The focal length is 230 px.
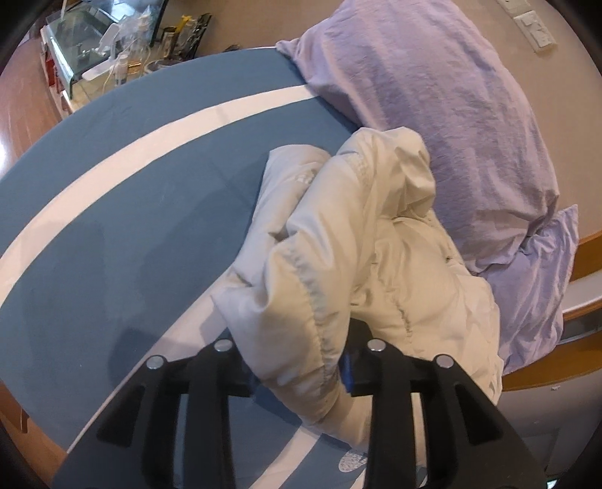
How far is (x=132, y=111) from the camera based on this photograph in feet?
0.457

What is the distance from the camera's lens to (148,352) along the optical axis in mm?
115

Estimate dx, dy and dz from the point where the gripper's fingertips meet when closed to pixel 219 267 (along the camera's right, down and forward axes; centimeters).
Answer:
(-5.7, -1.9, 2.8)

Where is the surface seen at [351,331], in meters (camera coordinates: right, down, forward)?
(0.021, 0.035, 0.089)

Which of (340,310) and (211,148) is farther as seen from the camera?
(211,148)

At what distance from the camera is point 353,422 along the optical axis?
0.121 meters

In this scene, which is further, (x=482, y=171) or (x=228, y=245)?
(x=482, y=171)

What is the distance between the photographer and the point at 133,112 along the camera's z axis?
5.52 inches

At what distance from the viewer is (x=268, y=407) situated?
0.145 m

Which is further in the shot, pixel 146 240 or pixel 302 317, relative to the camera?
pixel 146 240

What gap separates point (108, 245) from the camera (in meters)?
0.115

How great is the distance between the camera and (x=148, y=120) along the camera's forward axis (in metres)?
0.148

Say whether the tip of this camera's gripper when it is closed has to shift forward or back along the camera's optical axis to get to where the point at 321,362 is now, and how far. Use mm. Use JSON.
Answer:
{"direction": "back", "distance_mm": 53}

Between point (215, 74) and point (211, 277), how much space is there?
23.2 cm

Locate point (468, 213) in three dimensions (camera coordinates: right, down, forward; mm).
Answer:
(295, -57, 323)

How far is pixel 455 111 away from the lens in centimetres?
23.9

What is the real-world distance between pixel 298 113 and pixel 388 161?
0.180 metres

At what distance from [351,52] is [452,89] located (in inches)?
6.23

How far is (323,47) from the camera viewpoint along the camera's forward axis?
25.1cm

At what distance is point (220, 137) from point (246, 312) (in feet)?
0.576

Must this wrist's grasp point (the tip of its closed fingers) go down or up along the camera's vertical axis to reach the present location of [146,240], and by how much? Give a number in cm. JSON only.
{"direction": "up", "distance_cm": 3.8}

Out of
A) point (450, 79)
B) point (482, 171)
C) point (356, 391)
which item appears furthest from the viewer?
point (482, 171)

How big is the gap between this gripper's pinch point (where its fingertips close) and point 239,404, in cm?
9.2

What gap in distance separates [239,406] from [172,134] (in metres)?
0.224

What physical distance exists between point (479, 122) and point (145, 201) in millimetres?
426

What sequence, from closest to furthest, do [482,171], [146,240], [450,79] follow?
[146,240]
[450,79]
[482,171]

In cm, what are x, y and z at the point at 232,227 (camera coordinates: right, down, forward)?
(-5.2, -1.4, 17.2)
